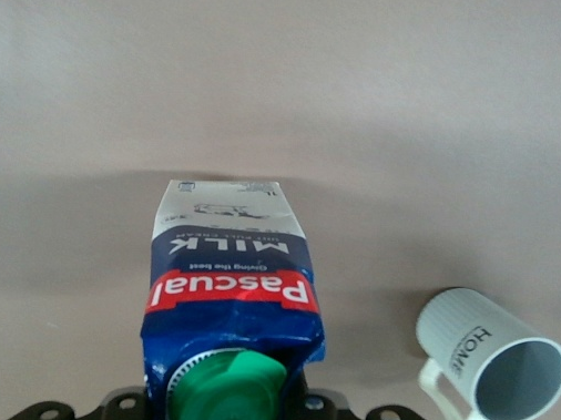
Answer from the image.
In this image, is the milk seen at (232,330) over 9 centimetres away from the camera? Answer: yes
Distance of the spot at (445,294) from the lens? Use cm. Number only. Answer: 41.4
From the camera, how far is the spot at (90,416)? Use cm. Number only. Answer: 11.4
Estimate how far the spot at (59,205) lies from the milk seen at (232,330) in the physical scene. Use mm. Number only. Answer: 267
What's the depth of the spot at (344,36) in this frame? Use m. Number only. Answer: 0.339
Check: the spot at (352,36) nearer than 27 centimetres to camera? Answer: no
